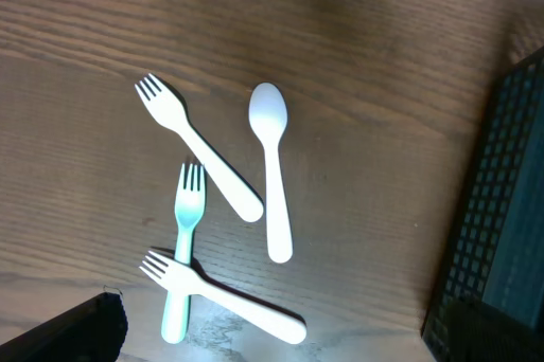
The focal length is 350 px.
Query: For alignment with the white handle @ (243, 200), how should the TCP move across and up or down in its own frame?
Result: 1.3 inches left, 2.8 inches down
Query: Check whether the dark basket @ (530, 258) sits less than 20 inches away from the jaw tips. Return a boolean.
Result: true
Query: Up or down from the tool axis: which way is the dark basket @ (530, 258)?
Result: down
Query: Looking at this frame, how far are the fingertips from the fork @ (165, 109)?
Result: 9.8 inches
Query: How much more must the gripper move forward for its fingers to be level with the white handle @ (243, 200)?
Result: 7.9 inches
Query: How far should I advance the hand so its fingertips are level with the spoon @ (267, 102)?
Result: 9.3 inches
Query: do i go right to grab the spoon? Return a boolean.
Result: false
